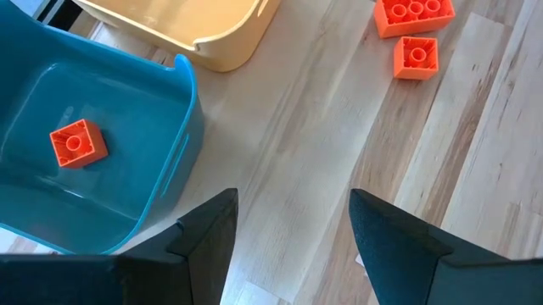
Q1. quick q: the spot at pixel column 408, row 191 under 100 mm from the cam?
A1. no

Q2. Give me the range from the camera to the spot at pixel column 341, row 216.
A2. 242 mm

Q3. From the camera, how far is the spot at pixel column 14, row 211?
A3. 187 mm

Q4. Quick one: depth of the spot at pixel column 397, row 185?
A4. 246 mm

Q5. Estimate depth: the spot at pixel column 82, row 79.
A5. 267 mm

Q6. Quick one: depth of the spot at pixel column 35, row 145?
A6. 255 mm

